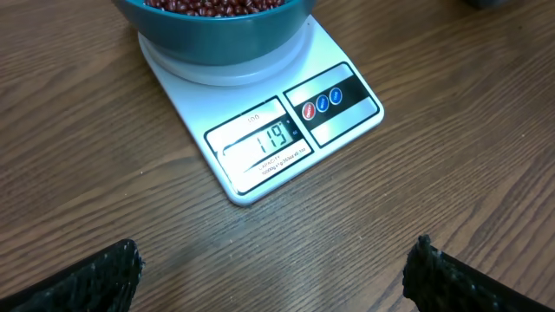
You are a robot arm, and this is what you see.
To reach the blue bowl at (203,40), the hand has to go left.
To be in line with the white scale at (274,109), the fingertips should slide 0.3 centimetres to the left.
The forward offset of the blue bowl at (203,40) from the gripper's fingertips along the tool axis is 10.8 centimetres.
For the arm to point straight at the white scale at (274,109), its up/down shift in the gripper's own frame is 0.7 centimetres up.
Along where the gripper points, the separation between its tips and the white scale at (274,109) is 14.9 centimetres.
